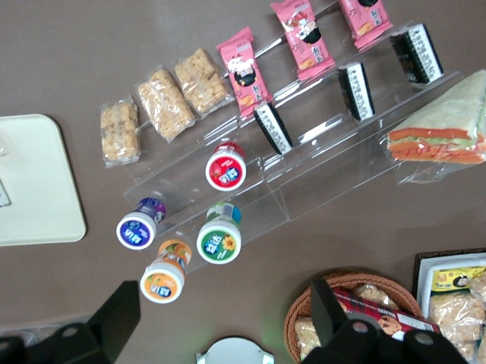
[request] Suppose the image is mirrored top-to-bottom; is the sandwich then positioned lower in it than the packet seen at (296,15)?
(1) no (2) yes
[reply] (1) no
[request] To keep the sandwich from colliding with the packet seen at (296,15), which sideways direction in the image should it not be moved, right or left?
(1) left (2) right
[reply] (1) left
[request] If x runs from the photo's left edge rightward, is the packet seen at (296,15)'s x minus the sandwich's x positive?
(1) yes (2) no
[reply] (2) no
